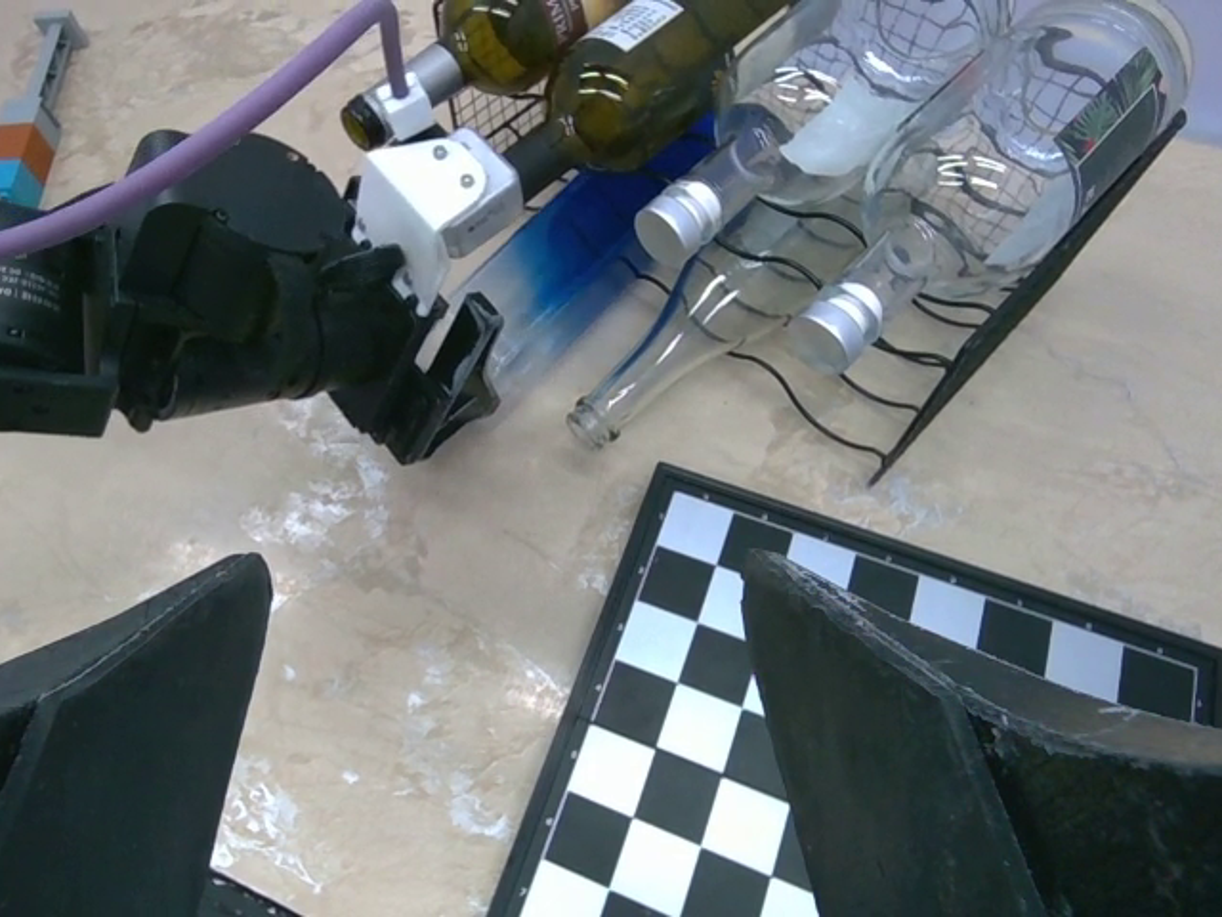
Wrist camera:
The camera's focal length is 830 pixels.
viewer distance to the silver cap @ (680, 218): 39.4 cm
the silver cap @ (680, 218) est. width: 4.1 cm
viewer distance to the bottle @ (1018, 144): 37.1 cm
